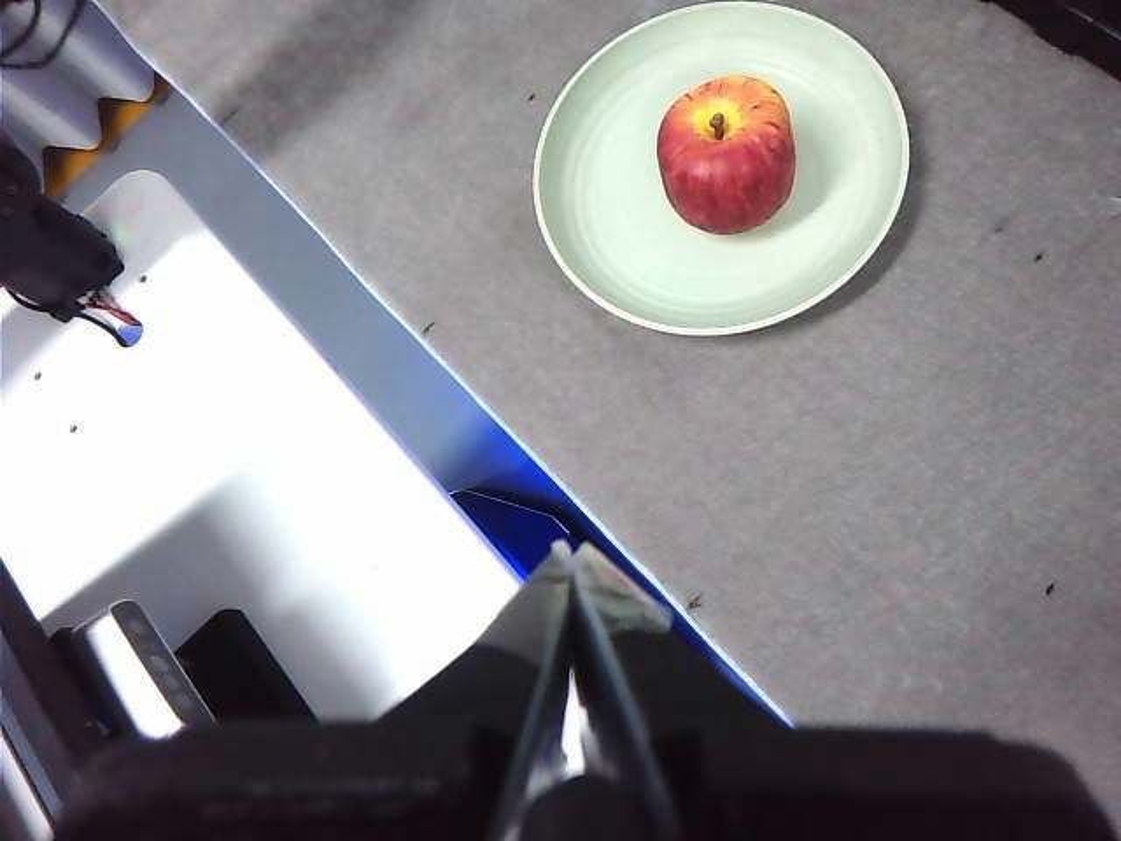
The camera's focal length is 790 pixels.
I'd like to know the distance between the apple located at [726, 135] and the green plate located at [668, 275].
8.5 centimeters
quick check: the green plate or the apple closer to cam?
the apple
What's the minimum gripper opening that fits around the apple?
6.5 centimeters
